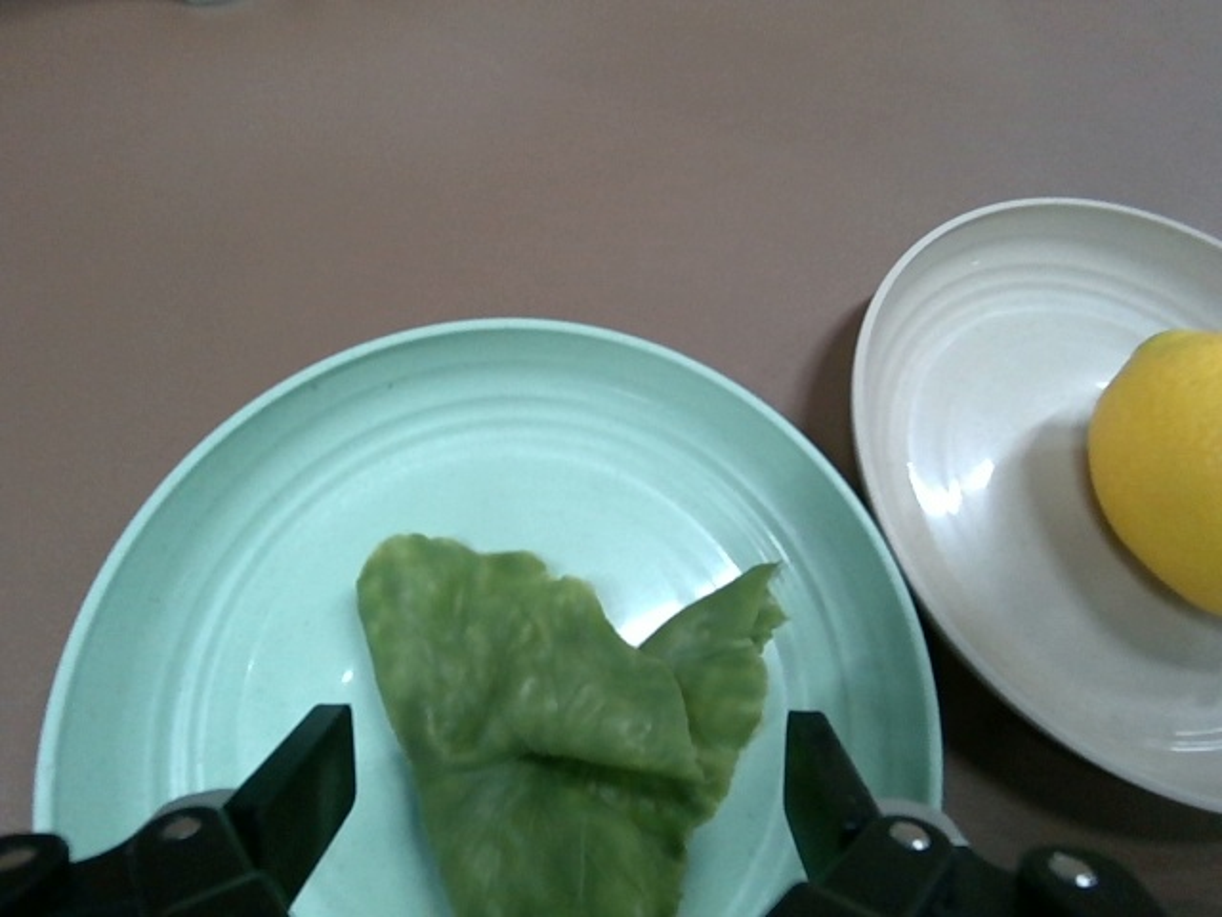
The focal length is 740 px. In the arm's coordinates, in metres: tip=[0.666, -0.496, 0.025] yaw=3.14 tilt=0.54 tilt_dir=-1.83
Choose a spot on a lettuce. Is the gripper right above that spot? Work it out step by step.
Lettuce: at (569, 753)
Going straight down, the gripper lands at: (570, 746)
Offset right in the picture ~ 0.000 m
Offset up in the picture ~ -0.002 m
Picture right, in the arm's axes = (cos(yaw), sin(yaw)) = (cos(3.14), sin(3.14)) = (-1.000, 0.002)
Picture up, in the arm's axes = (-sin(yaw), cos(yaw)) = (-0.002, -1.000)
Move = offset right * picture right + offset up * picture up = 0.000 * (-1.000, 0.002) + (-0.002) * (-0.002, -1.000) = (0.000, 0.002) m
Goal = tip + move = (0.666, -0.496) + (0.000, 0.002) = (0.666, -0.494) m
Distance to move = sqrt(0.000**2 + 0.002**2) = 0.002 m
Lined up (within 0.02 m)? 0.002 < 0.02, so yes
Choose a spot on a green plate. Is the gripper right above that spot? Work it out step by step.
Green plate: at (583, 447)
Going straight down, the gripper lands at: (570, 746)
Offset right in the picture ~ 0.005 m
Offset up in the picture ~ 0.083 m
Picture right, in the arm's axes = (cos(yaw), sin(yaw)) = (cos(3.14), sin(3.14)) = (-1.000, 0.002)
Picture up, in the arm's axes = (-sin(yaw), cos(yaw)) = (-0.002, -1.000)
Move = offset right * picture right + offset up * picture up = 0.005 * (-1.000, 0.002) + 0.083 * (-0.002, -1.000) = (-0.005, -0.083) m
Goal = tip + move = (0.666, -0.496) + (-0.005, -0.083) = (0.661, -0.579) m
Distance to move = sqrt((-0.005)**2 + (-0.083)**2) = 0.083 m
Lined up (within 0.02 m)? 0.083 >= 0.02, so no
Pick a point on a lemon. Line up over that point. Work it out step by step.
Lemon: at (1156, 421)
Going straight down, the gripper lands at: (570, 746)
Offset right in the picture ~ 0.165 m
Offset up in the picture ~ 0.084 m
Picture right, in the arm's axes = (cos(yaw), sin(yaw)) = (cos(3.14), sin(3.14)) = (-1.000, 0.002)
Picture up, in the arm's axes = (-sin(yaw), cos(yaw)) = (-0.002, -1.000)
Move = offset right * picture right + offset up * picture up = 0.165 * (-1.000, 0.002) + 0.084 * (-0.002, -1.000) = (-0.165, -0.084) m
Goal = tip + move = (0.666, -0.496) + (-0.165, -0.084) = (0.501, -0.580) m
Distance to move = sqrt((-0.165)**2 + (-0.084)**2) = 0.185 m
Already lined up (within 0.02 m)? 0.185 >= 0.02, so no
